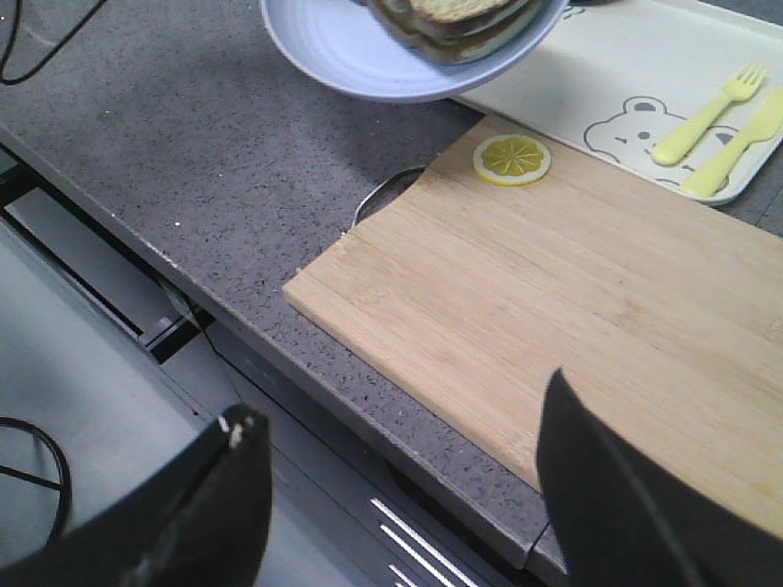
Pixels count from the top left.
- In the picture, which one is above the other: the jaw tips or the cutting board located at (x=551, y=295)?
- the cutting board located at (x=551, y=295)
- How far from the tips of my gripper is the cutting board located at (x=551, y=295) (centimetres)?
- 28.6 centimetres
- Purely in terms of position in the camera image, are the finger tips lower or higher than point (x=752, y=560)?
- higher
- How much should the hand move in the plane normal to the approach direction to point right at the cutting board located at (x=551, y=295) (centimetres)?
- 9.9 centimetres right and 7.3 centimetres down
